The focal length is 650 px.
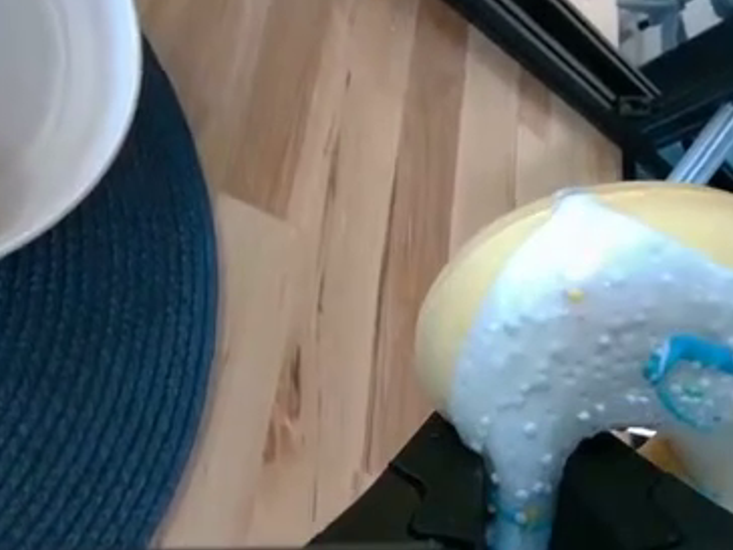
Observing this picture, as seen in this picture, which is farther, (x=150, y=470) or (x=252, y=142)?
(x=252, y=142)

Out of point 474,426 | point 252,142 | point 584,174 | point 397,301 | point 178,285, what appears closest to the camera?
point 474,426

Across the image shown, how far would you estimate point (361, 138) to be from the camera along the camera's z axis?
358 millimetres

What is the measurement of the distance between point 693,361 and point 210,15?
300 millimetres

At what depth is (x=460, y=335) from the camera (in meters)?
0.082

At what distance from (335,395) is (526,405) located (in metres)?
0.230

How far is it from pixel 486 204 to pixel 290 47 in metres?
0.149

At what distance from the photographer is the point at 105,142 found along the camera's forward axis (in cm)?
23.7

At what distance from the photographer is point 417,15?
0.420m

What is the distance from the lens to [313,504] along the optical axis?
0.279 meters

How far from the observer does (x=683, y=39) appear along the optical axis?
546 mm

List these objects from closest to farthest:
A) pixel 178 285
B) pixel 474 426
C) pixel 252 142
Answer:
pixel 474 426 < pixel 178 285 < pixel 252 142

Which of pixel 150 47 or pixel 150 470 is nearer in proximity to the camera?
pixel 150 470

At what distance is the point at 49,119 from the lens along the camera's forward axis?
0.244 metres

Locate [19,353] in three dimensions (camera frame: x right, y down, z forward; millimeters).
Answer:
(-112, 26, 228)

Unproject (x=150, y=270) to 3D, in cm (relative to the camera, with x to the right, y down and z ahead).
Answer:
(-8.1, -0.1, 26.2)

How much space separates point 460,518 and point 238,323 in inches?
9.06

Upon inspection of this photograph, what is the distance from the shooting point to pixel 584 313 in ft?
0.243

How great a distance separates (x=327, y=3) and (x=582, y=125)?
247mm

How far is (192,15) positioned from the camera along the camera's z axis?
1.031 ft

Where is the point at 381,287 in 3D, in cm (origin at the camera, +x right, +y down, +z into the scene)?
(0.9, 0.6, 33.7)

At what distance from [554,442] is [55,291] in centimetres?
20.8
